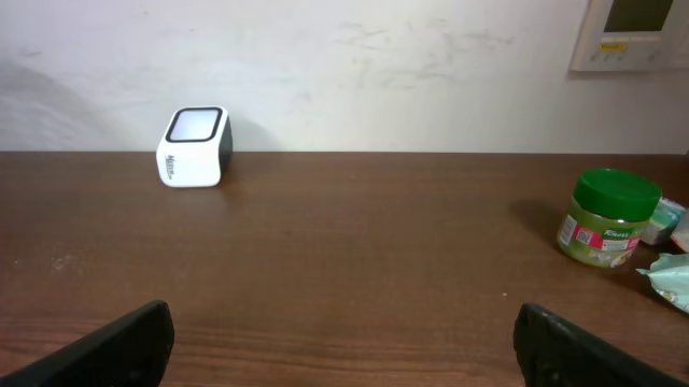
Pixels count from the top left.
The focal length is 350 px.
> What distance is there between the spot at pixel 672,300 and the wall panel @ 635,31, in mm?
That's roughly 410 mm.
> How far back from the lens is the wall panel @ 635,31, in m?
Depth: 0.506 m.
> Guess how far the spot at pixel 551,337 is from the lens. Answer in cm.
That's 7.9 cm.
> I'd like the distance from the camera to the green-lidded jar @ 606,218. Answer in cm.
Somewhere near 32.8 cm.
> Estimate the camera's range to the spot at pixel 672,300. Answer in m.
0.306 m.
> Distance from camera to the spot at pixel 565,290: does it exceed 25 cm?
yes
